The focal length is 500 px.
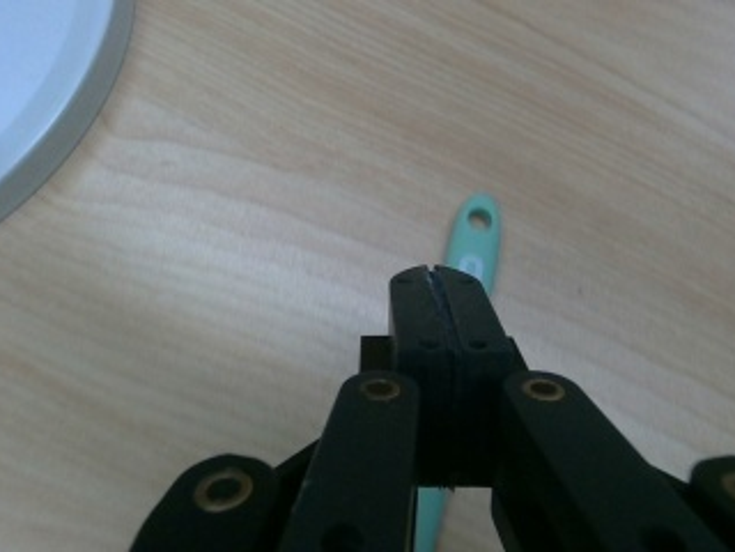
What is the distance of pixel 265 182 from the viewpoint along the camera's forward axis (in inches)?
6.24

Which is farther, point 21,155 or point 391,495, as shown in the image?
point 21,155

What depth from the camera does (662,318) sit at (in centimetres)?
14.6

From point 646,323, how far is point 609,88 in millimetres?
81

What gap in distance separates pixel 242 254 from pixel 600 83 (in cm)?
13.2

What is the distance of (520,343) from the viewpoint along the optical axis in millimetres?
145

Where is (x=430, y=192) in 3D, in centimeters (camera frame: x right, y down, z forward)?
(2.0, -2.6, 15.7)

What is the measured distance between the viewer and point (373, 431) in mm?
62

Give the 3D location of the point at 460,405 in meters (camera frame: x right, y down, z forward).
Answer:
(0.014, 0.020, 0.077)

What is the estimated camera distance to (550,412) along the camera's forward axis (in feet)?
0.213

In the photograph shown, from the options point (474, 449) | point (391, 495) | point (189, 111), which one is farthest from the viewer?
point (189, 111)

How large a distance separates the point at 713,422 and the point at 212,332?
147mm

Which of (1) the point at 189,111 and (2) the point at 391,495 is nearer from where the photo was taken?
(2) the point at 391,495

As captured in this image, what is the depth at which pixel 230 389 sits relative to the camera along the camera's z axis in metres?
0.143

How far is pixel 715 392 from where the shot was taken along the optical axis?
5.54 inches

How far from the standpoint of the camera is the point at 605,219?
15.4 centimetres

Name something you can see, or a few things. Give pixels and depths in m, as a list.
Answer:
- mint-green handle (476, 235): 0.151 m

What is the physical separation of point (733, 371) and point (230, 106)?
0.577 feet
